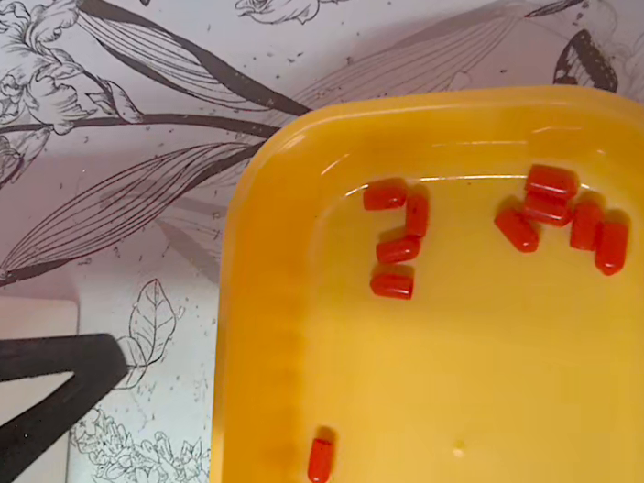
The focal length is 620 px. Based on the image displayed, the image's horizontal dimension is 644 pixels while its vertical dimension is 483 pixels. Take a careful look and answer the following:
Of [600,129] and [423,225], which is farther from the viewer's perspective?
[423,225]

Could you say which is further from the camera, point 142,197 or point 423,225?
point 142,197

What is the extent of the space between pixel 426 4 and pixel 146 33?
0.16 m

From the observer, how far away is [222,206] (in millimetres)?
320

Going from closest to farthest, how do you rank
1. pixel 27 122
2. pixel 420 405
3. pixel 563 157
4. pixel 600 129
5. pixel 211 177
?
pixel 600 129 → pixel 563 157 → pixel 420 405 → pixel 211 177 → pixel 27 122

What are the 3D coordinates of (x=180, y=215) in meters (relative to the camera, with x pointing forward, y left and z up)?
(0.326, 0.078, 0.014)

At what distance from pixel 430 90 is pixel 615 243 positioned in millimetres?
97

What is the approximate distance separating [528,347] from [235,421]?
4.78 inches

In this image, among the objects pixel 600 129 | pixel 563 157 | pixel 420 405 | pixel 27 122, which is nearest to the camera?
pixel 600 129

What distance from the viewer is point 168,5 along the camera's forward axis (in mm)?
340

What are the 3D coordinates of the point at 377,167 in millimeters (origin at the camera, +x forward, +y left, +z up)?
(282, -23, 32)

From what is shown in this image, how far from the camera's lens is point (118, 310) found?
0.33 metres

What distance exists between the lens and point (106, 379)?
18.9 centimetres

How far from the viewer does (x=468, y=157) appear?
27.0 centimetres

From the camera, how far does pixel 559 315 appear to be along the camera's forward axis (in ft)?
0.86

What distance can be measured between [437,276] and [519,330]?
0.04 m

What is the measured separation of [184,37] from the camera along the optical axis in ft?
1.10

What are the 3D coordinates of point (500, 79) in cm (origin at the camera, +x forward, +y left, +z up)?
(28.1, -7.6, 6.7)

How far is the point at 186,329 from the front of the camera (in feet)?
1.05

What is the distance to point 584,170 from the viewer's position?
25.8 cm

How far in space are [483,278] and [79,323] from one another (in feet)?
0.72

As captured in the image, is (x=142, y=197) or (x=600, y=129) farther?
(x=142, y=197)

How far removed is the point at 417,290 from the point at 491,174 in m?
0.06
